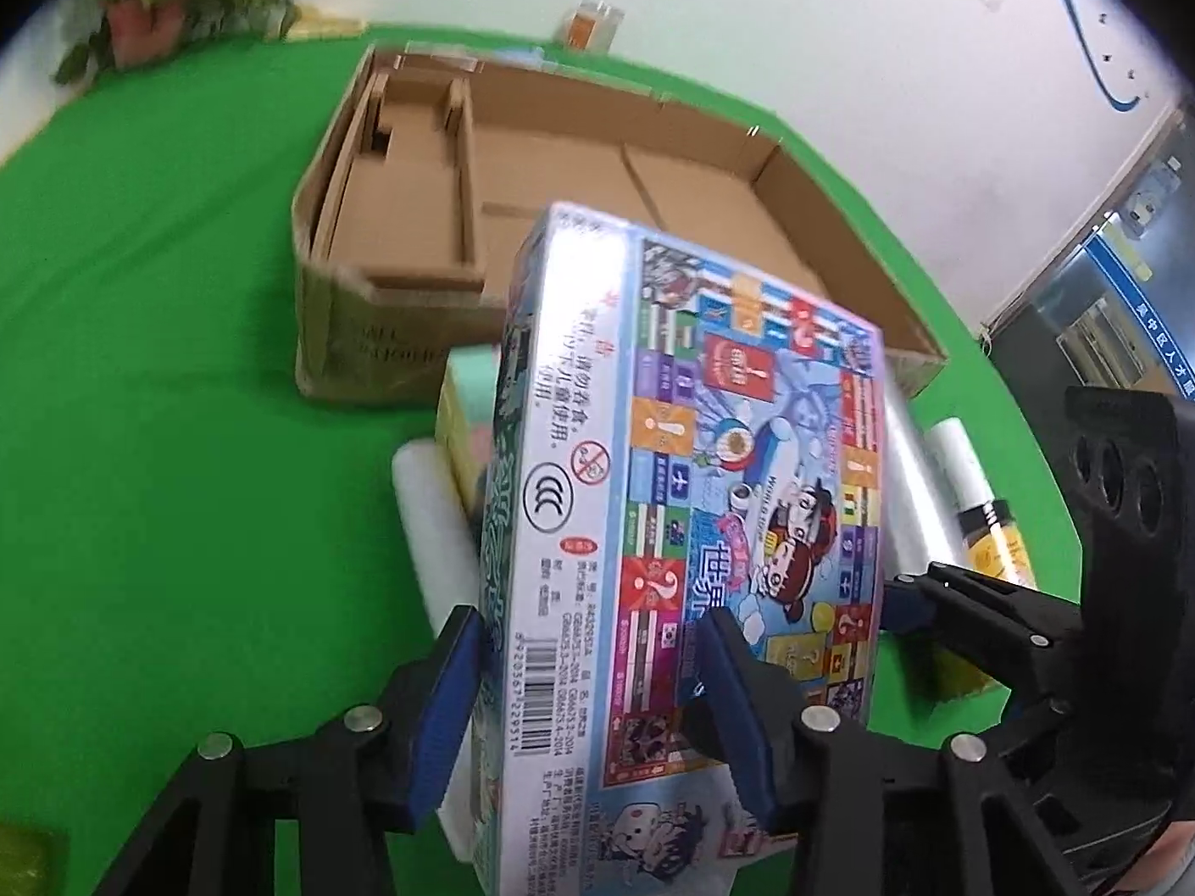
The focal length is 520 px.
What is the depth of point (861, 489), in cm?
14.6
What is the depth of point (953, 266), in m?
1.371
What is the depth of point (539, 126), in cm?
42.1
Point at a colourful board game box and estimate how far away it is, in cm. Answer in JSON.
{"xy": [721, 503], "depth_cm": 12.4}
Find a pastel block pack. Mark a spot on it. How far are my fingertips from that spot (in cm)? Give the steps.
Where the fingertips would meet: pixel (589, 609), depth ~ 13.1 cm
Pastel block pack: pixel (459, 418), depth ~ 18.4 cm
Forward = object depth - fingertip depth = 18.4 - 13.1 = 5.3 cm
Right of the fingertips ~ -4.7 cm
Down from the fingertips ~ -5.5 cm
Distance = sqrt(forward**2 + right**2 + down**2) = sqrt(5.3**2 + (-4.7)**2 + (-5.5)**2) = 9.0 cm
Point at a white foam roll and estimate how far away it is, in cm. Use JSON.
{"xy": [434, 520], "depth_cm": 18.4}
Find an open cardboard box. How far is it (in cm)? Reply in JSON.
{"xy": [586, 171], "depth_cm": 40.3}
